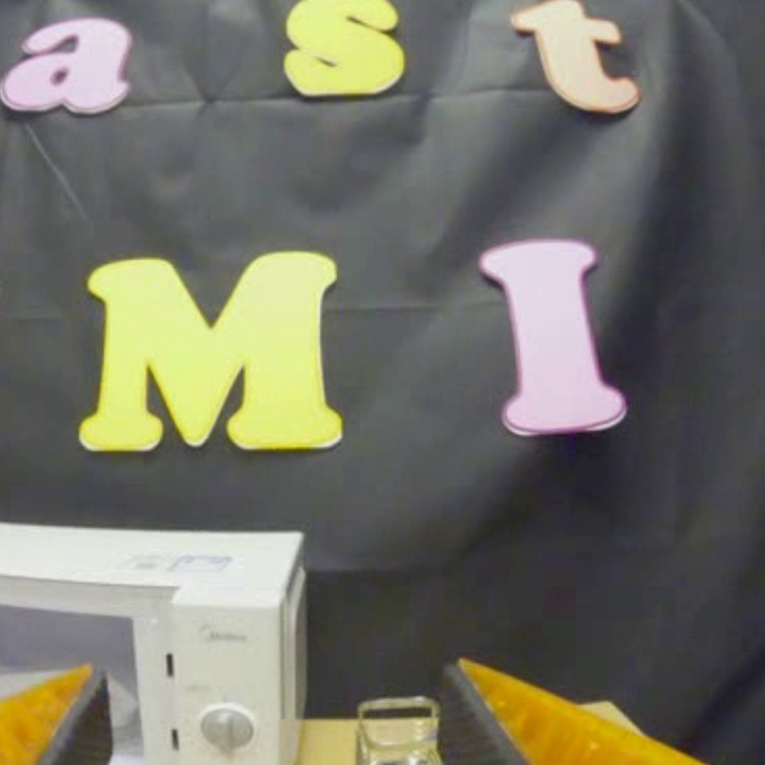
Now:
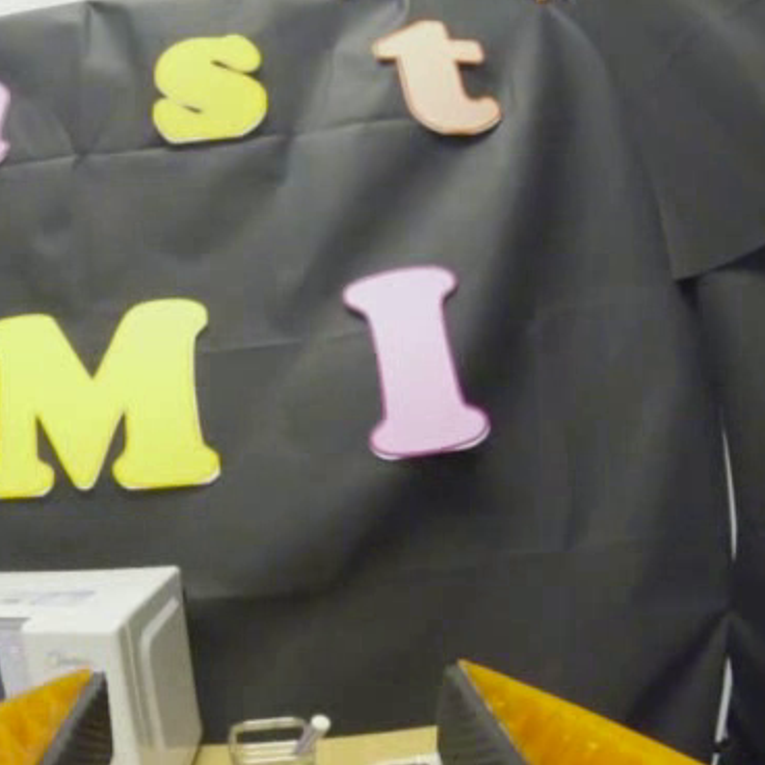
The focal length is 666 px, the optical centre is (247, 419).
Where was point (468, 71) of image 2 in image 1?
[606, 51]
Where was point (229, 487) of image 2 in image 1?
[350, 452]
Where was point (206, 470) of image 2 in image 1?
[327, 434]
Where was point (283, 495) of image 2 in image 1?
[407, 464]
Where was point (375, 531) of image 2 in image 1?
[500, 508]
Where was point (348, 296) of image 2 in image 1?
[485, 263]
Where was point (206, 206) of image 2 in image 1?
[338, 162]
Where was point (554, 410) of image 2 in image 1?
[677, 399]
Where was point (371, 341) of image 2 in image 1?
[507, 312]
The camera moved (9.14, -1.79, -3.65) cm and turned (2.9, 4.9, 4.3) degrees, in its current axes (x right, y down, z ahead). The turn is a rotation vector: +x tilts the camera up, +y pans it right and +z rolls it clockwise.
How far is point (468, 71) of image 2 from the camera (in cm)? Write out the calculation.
Match in image 1: (606, 51)
Lens distortion: too large to triangulate
Depth by eye ≈ 98.1 cm
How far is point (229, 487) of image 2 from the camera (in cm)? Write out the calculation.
Match in image 1: (350, 452)
Lens distortion: too large to triangulate
Depth by eye ≈ 90.3 cm
